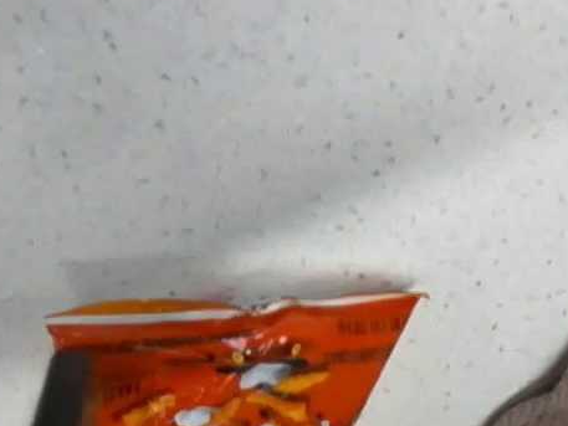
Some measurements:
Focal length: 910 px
From the look of it, point 51,147 is 0.23 metres from the camera.
In this photo, of point 475,163 and point 545,395, the one closer to the camera is point 475,163.
Seen from the camera, point 62,91 lies at a depth of 0.22 metres.
From the lens, point 286,215 is about 0.27 metres away.
The estimated depth of point 109,309 from the camera is 0.24 metres.
From the lens, point 5,160 is about 0.23 metres away.
